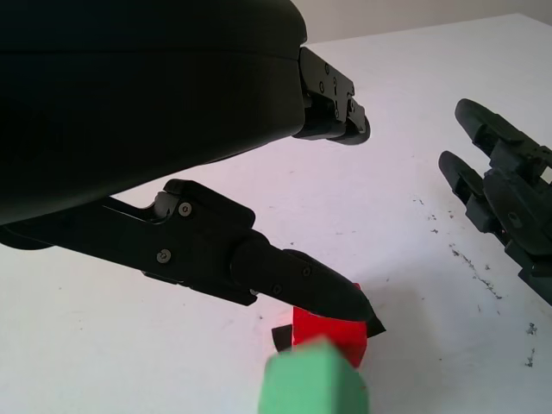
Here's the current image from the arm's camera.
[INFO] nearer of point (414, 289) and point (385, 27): point (414, 289)
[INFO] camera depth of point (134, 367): 25.3 cm
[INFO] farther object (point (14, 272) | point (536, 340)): point (14, 272)
